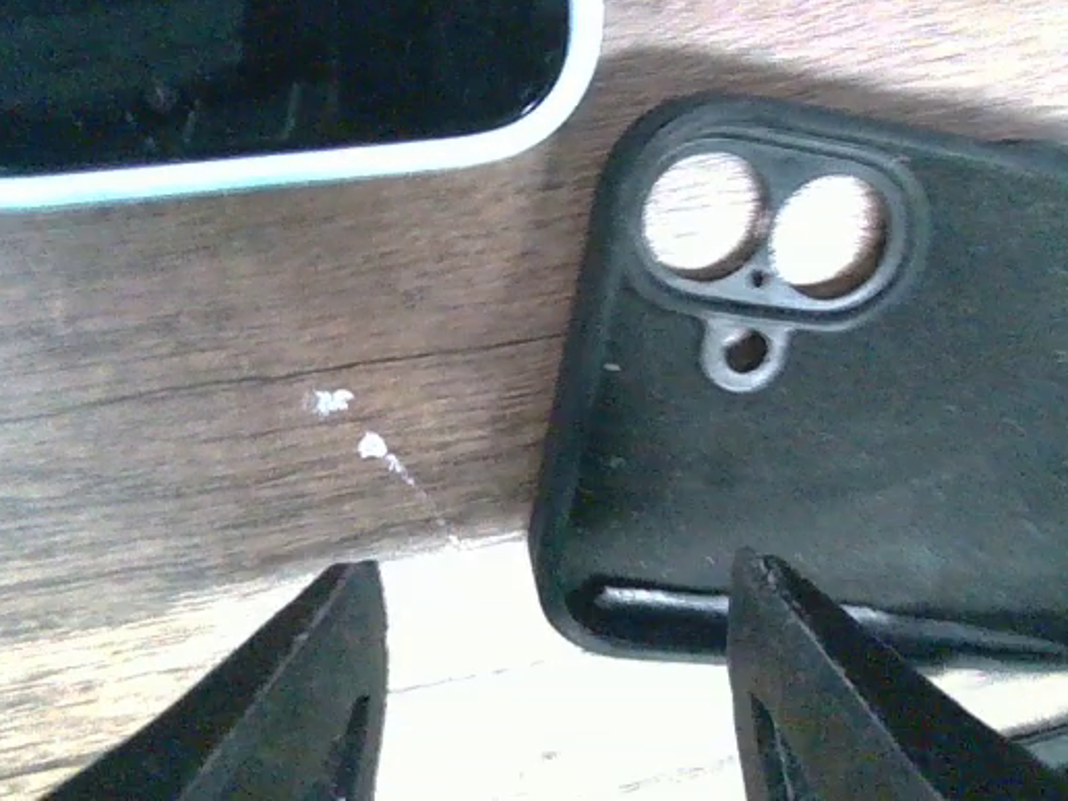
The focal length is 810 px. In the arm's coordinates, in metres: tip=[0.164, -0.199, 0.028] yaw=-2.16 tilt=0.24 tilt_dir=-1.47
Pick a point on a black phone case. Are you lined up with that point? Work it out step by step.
Black phone case: pixel (969, 448)
Going straight down, the gripper lands at: (536, 538)
Gap right in the picture ≈ 0.068 m
Gap up in the picture ≈ 0.005 m
Picture right, in the arm's axes = (cos(yaw), sin(yaw)) = (cos(-2.16), sin(-2.16)) = (-0.556, -0.831)
Picture up, in the arm's axes = (-sin(yaw), cos(yaw)) = (0.831, -0.556)
Move = gap right * picture right + gap up * picture up = 0.068 * (-0.556, -0.831) + 0.005 * (0.831, -0.556) = (-0.034, -0.059) m
Goal = tip + move = (0.164, -0.199) + (-0.034, -0.059) = (0.130, -0.258) m
Length of the move = sqrt((-0.034)^2 + (-0.059)^2) = 0.068 m
Lined up (within 0.02 m)? 0.068 >= 0.02, so no
